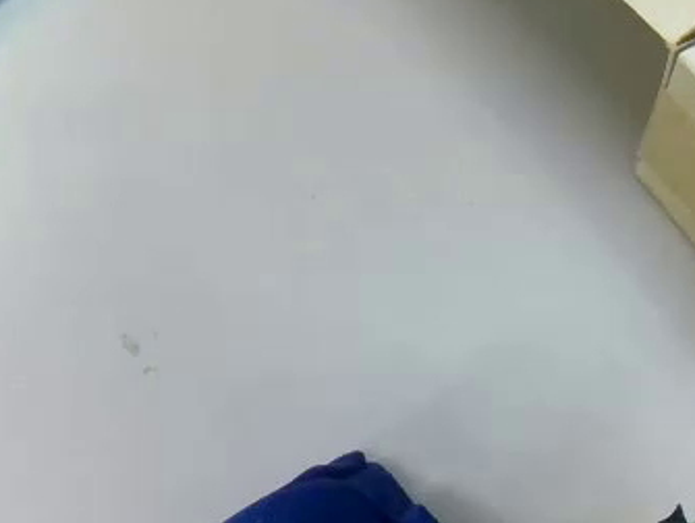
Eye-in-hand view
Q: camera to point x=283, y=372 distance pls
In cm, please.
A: 25.8 centimetres.
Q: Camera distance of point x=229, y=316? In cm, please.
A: 26.7 centimetres.
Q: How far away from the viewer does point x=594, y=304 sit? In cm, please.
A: 24.0 centimetres.
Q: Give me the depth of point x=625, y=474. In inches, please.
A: 8.9 inches.
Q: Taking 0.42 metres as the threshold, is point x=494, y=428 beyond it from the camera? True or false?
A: False.
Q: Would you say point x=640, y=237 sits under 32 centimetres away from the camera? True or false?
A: True.
